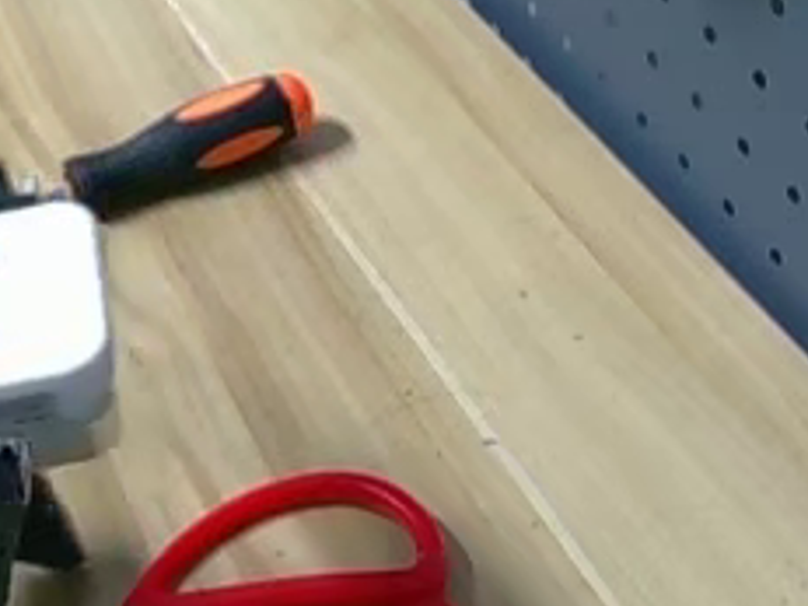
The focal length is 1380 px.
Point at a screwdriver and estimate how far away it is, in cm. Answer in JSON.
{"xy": [229, 127], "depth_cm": 46.3}
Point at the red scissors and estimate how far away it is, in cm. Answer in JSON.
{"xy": [393, 604], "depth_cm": 34.7}
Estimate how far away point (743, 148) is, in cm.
43.4
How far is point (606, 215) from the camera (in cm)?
46.3
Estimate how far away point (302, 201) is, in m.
0.465
